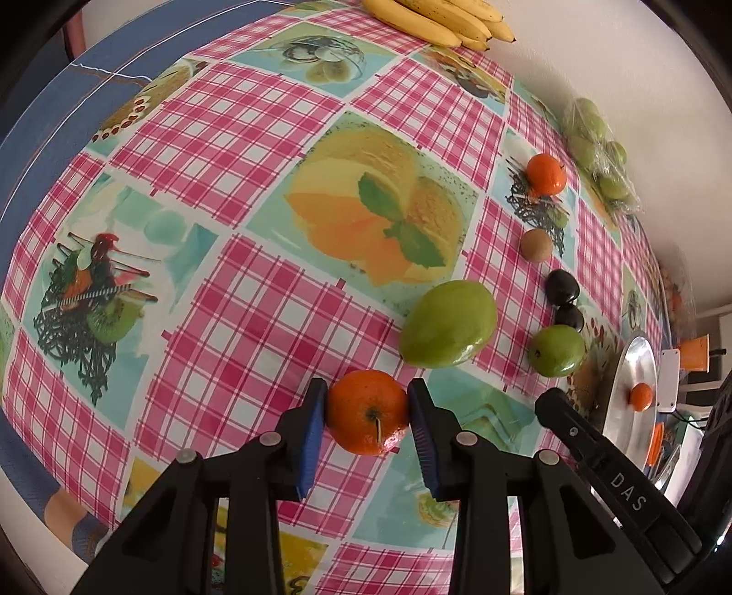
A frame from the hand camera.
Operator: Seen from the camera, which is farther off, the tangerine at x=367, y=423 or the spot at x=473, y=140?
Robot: The farther one is the spot at x=473, y=140.
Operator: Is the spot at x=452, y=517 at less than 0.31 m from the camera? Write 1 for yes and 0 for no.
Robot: 1
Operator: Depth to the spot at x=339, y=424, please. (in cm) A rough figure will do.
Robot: It's roughly 10 cm from the lens.
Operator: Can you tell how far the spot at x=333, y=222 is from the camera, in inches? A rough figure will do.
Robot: That's 6 in.
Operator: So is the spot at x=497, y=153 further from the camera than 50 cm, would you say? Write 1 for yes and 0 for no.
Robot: 0
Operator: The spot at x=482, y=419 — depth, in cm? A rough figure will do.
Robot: Its depth is about 15 cm.
